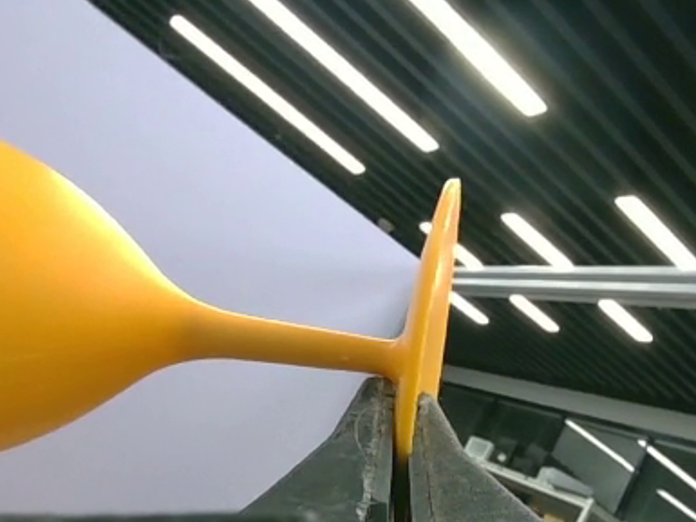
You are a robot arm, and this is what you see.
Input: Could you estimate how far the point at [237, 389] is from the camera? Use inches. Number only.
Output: 35.3
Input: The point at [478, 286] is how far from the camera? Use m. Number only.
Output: 0.897
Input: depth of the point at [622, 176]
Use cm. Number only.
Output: 262.2
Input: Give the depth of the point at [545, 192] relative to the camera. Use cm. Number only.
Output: 303.7
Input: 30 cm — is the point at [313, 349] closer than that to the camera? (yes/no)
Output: Yes
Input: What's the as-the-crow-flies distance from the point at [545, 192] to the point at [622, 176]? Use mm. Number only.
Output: 454
